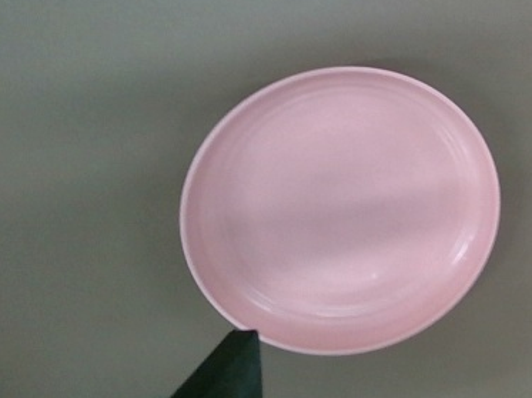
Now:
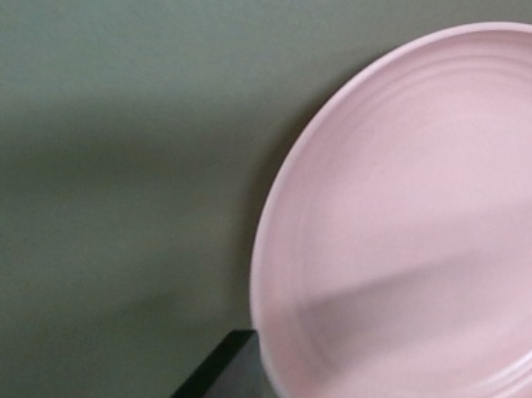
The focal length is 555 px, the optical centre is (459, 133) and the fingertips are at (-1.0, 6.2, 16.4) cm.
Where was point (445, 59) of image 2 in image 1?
[316, 87]
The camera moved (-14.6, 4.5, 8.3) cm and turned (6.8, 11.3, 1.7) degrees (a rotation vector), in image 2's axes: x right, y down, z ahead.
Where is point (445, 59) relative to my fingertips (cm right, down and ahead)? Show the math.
In image 1: (316, 87)
Lens distortion: small
With the camera's turn undone = (316, 87) rotated by (-6.8, -11.3, -1.7) degrees = (191, 159)
Disparity in x = 191 - 445 = -254 px
Pixels from centre = 191 - 459 = -268 px
Depth = (focal length * move right - pixels from centre * move ahead) / disparity = (555 * (-14.6) - (-268) * 8.3) / (-254) = (-8103 - (-2224.4)) / (-254) = -5878.6 / (-254) = 23.1 cm
Right of the camera = (x - centre x) * depth / focal length = (445 - 459) * 23.1 / 555 = -0.6 cm
Down from the camera = (y - centre y) * depth / focal length = (59 - 133) * 23.1 / 555 = -3.1 cm
From the fingertips = (right, down, depth) - fingertips = (-0.6, -3.1, 23.1) - (-1.0, 6.2, 16.4) = (0.4, -9.3, 6.7) cm
Between the fingers? no
